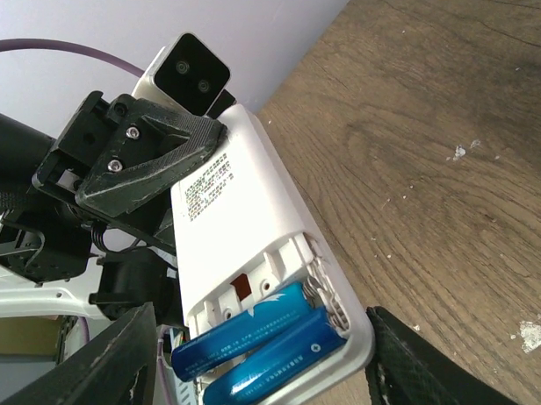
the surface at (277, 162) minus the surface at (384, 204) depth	-22.3cm.
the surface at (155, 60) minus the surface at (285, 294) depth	13.1cm.
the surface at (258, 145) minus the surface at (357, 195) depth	-25.0cm.
